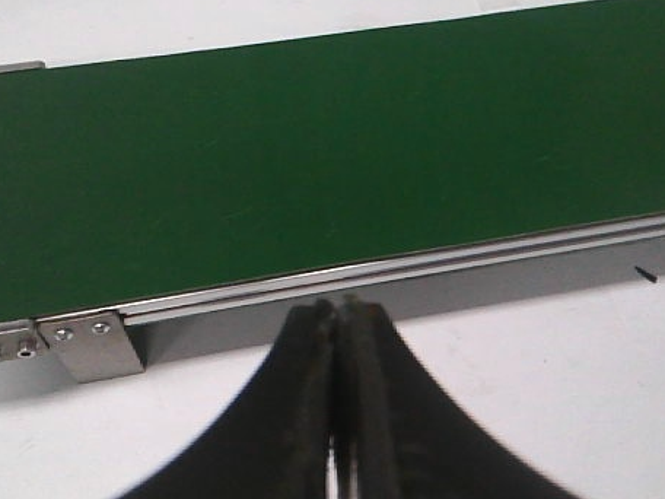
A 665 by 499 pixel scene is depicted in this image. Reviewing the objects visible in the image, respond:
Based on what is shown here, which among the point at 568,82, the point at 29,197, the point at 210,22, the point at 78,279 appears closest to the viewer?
the point at 78,279

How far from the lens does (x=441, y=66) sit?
392mm

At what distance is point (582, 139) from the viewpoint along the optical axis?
368 millimetres

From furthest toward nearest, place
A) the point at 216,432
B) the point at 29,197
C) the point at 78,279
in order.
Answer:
1. the point at 29,197
2. the point at 78,279
3. the point at 216,432

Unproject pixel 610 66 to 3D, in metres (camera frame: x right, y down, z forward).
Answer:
(0.155, -0.102, 0.394)

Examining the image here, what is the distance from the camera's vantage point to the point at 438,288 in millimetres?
404

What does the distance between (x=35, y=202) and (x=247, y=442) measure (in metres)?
0.30

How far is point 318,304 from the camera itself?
116mm

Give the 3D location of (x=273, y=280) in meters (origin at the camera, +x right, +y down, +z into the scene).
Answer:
(-0.027, 0.014, 0.328)

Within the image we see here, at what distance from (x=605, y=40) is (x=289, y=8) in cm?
22.4

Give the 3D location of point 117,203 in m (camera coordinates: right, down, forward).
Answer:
(-0.103, -0.022, 0.344)

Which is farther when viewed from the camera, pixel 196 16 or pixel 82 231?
pixel 196 16

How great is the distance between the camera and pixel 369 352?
0.10 m

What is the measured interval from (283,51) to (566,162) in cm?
16.5

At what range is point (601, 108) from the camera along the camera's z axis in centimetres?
37.8

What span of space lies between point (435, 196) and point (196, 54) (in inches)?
6.22

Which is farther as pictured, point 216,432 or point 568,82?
point 568,82

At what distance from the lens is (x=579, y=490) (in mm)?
354

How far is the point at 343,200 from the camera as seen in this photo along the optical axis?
34.7 cm

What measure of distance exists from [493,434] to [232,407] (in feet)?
0.98

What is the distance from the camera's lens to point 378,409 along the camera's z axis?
8.4 cm

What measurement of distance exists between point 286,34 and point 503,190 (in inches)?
8.87
